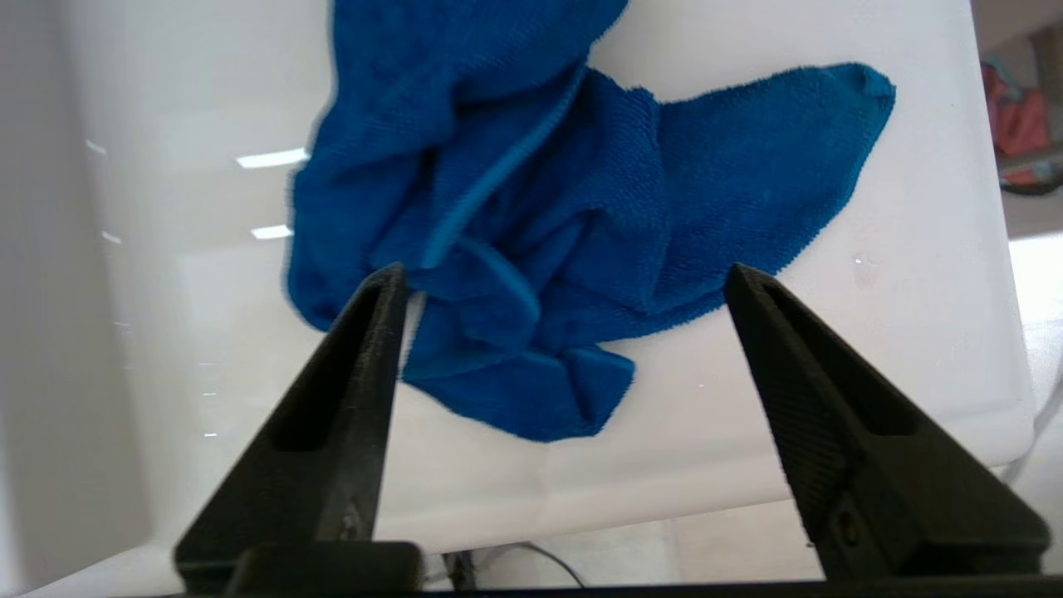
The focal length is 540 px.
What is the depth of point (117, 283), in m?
0.233
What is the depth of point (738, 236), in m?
0.210
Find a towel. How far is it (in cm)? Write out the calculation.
Position in the image: (566, 200)
Edges: (510, 431), (607, 76)
Size in pixels = sqrt((607 - 510)^2 + (431 - 76)^2) = 368 px
Physical size ≈ 14.0 cm
Depth = focal length * physical size / size in pixels = 540 * 14.0 / 368 = 20.5 cm
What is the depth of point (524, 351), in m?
0.206
